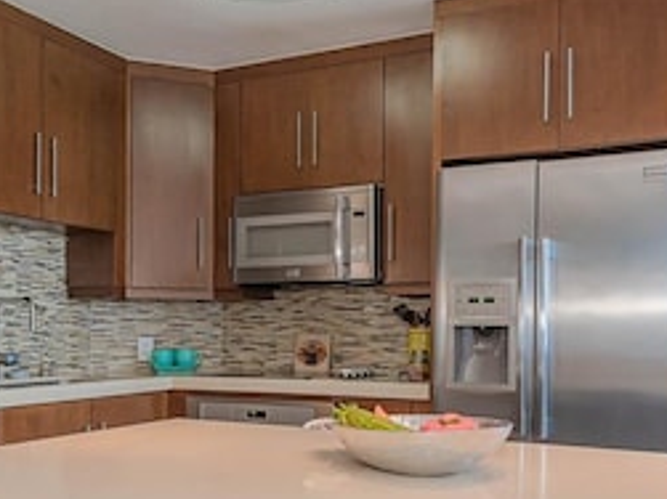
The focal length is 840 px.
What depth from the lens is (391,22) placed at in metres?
3.63

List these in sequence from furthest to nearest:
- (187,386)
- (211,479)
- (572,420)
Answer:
(187,386) → (572,420) → (211,479)

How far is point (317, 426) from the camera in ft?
5.29

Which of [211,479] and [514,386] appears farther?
[514,386]

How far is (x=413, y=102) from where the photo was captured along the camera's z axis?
374cm

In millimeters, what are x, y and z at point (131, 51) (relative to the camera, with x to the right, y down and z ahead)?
(-934, -896, 3970)

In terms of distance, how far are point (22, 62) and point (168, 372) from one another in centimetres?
157

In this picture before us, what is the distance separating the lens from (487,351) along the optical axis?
3182mm

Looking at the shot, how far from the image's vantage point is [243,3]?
339 centimetres

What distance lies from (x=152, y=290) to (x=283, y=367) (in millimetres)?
770

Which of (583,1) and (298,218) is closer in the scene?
(583,1)

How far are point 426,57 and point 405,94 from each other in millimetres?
179

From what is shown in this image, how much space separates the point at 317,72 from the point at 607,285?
1.69 m

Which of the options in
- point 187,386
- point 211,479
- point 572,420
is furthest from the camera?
point 187,386

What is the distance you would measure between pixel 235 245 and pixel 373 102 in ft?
3.01

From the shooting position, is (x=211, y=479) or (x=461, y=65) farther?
(x=461, y=65)

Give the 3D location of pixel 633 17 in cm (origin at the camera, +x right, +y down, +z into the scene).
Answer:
(105, -81, 312)

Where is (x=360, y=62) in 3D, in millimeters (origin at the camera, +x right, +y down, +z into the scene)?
(112, -817, 3871)

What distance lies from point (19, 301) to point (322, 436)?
2.38 meters

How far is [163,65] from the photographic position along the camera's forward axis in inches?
162

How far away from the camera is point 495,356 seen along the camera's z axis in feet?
10.4

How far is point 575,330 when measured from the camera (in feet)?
9.89

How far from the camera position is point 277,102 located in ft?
13.3
